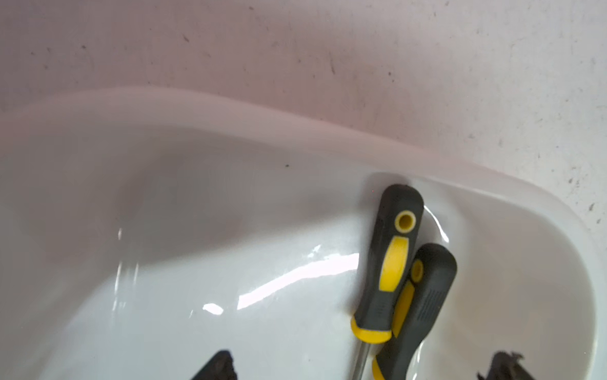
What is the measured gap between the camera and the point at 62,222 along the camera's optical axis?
13.1 centimetres

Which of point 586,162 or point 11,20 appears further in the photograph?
point 586,162

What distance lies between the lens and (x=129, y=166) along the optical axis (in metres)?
0.128

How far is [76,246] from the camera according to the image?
134 mm

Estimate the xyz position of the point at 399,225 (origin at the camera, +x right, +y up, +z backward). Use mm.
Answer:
(37, -12, -127)

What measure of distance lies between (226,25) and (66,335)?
4.64 inches

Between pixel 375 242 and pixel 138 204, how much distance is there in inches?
3.39

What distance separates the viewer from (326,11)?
0.395 ft

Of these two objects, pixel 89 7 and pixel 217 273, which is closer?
pixel 89 7

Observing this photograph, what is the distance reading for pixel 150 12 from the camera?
118 mm

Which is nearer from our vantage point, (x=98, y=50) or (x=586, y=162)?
(x=98, y=50)

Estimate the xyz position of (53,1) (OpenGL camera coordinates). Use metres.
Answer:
(-0.074, 0.053, -0.115)

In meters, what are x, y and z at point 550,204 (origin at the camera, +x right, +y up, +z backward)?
(0.060, -0.003, -0.074)

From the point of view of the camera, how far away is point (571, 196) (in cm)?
14.7

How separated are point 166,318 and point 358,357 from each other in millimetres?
81

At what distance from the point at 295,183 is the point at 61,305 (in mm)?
91

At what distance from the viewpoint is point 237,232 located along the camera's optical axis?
13.7 cm

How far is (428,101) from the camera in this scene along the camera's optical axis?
0.131 metres

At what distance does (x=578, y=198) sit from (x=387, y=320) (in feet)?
0.359

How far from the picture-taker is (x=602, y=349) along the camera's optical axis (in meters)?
0.172

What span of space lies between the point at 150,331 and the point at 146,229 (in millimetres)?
39
